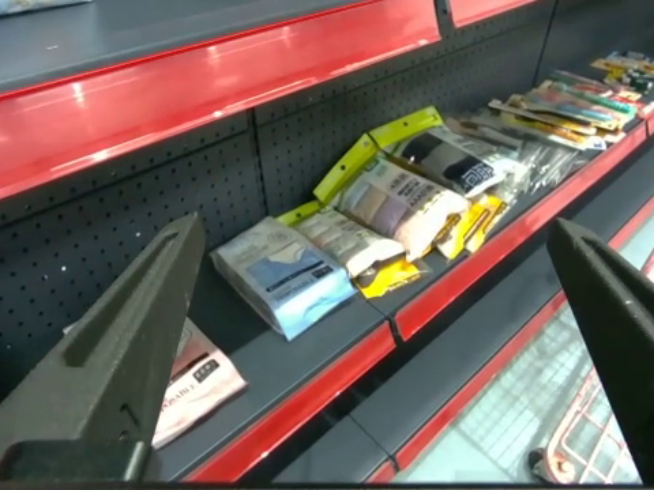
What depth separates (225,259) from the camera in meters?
0.66

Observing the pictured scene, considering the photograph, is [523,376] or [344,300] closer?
[344,300]

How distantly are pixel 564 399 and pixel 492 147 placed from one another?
2.141ft

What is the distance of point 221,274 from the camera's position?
0.68 m

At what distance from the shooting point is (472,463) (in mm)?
940

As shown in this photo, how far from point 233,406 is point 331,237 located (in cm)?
28.3

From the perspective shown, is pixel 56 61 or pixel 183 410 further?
pixel 183 410

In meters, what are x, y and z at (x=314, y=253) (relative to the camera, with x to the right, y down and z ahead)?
(-0.020, 0.014, 0.652)

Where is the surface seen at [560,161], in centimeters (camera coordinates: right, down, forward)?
(44.7, -16.0, 84.4)

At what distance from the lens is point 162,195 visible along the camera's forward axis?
0.65 m

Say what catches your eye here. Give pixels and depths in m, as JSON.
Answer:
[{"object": "red-edged shelf", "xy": [483, 266], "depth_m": 0.718}]

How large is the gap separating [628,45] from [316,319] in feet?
4.54

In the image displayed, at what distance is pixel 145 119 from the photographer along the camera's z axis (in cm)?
24.2

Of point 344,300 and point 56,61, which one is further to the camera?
point 344,300

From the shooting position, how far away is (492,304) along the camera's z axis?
1.08 meters

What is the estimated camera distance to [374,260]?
0.65m

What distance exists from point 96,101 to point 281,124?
0.50 m

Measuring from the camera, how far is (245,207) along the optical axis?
745 mm
